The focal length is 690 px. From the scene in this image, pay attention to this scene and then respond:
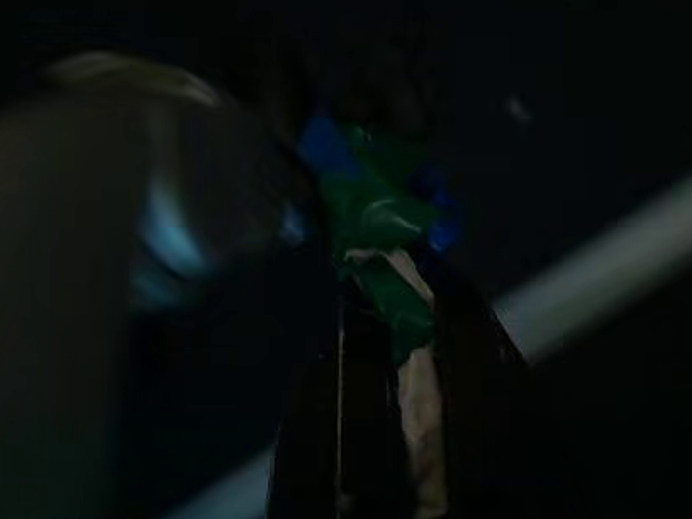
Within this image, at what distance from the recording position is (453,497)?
0.233ft

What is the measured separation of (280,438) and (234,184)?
0.18 metres

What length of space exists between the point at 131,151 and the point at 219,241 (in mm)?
45

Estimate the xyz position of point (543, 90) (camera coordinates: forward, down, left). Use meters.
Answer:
(0.556, -0.139, -0.163)

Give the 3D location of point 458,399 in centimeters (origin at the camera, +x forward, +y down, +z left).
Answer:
(7.6, 1.5, -1.2)

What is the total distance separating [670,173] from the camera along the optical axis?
57.2cm

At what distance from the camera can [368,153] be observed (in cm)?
9.1

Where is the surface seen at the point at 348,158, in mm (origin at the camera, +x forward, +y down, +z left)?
(91, -14, 0)

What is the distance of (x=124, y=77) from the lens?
9.25 inches

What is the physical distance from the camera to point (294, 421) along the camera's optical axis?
3.10 inches

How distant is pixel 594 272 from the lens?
1.971 feet

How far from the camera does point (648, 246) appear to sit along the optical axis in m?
0.60

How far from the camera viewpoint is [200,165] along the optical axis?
0.24 meters

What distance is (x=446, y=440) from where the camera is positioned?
0.07 meters

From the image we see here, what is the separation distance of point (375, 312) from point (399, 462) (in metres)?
0.02
